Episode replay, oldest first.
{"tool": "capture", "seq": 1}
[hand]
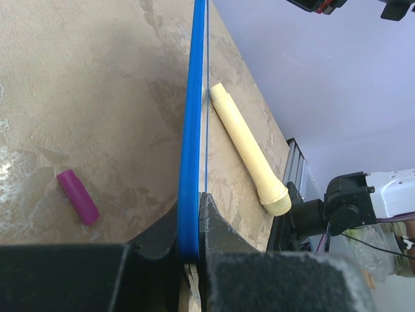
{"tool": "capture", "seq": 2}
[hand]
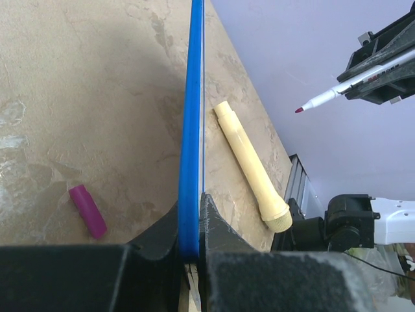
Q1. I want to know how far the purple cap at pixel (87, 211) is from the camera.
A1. Around 18.8 centimetres

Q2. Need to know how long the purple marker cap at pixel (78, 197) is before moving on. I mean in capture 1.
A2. Around 4.2 centimetres

